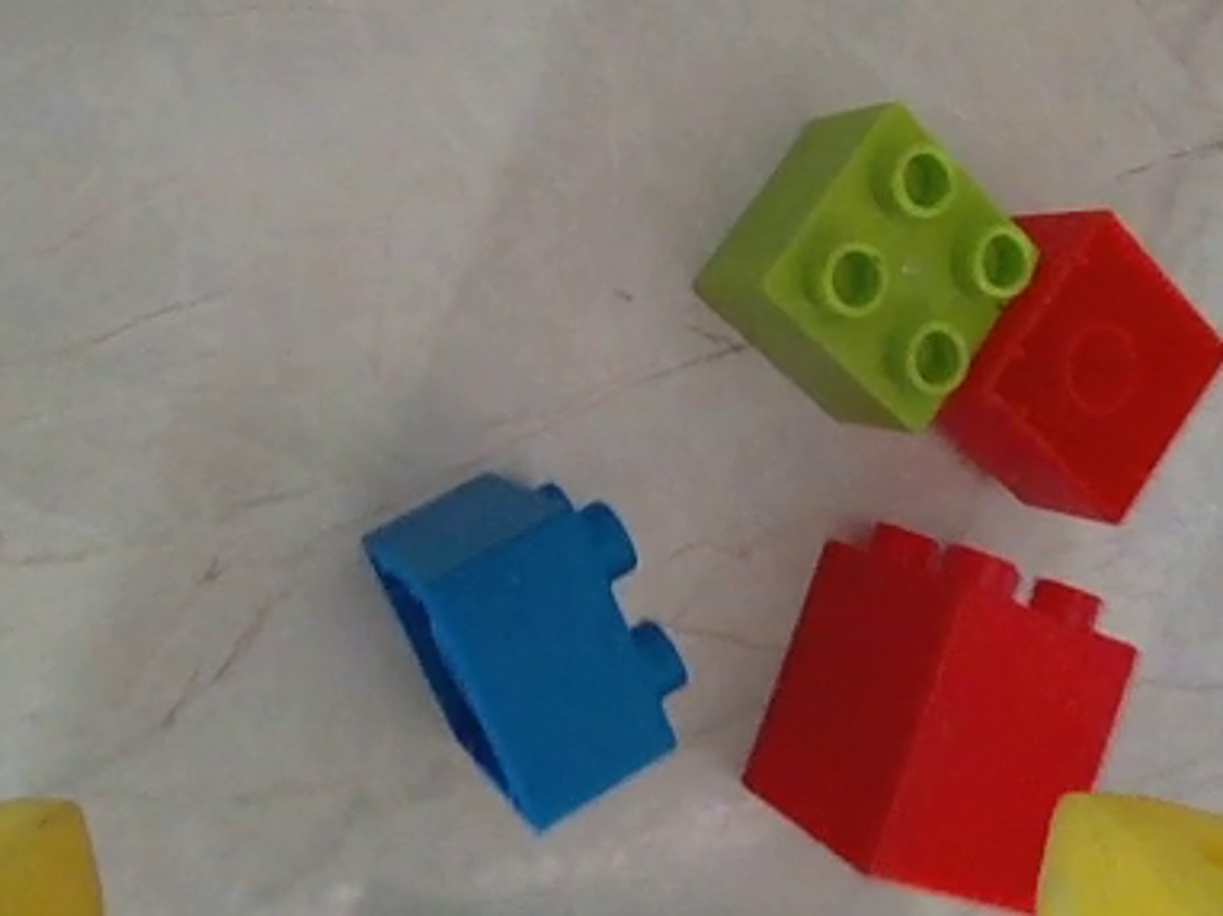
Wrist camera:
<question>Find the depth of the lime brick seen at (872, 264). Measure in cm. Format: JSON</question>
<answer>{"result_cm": 15.7}</answer>
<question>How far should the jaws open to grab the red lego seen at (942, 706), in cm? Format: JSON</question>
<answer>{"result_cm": 4.3}</answer>
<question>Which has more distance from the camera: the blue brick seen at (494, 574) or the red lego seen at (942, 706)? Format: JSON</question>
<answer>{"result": "red lego"}</answer>
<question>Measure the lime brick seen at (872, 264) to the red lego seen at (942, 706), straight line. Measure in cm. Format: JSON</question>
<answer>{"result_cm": 5.6}</answer>
